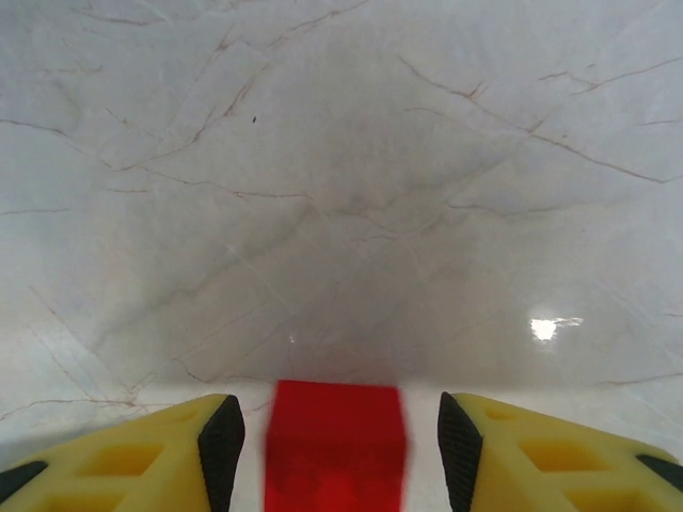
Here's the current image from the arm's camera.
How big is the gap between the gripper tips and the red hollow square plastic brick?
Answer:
0.007m
